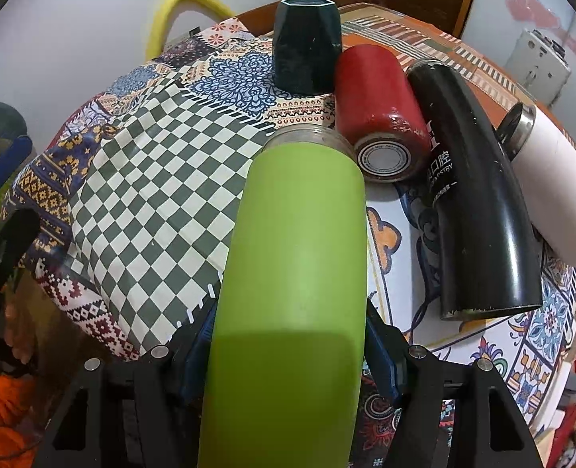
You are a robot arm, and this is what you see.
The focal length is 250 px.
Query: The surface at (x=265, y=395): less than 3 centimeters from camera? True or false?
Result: false
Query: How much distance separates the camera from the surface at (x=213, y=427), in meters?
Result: about 0.064 meters
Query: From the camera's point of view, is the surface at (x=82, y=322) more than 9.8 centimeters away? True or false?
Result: true
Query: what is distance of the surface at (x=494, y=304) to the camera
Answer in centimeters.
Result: about 7.4 centimeters
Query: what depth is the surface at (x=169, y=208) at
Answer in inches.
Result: about 6.4 inches
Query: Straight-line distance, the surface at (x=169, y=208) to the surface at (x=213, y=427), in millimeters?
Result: about 144 millimeters
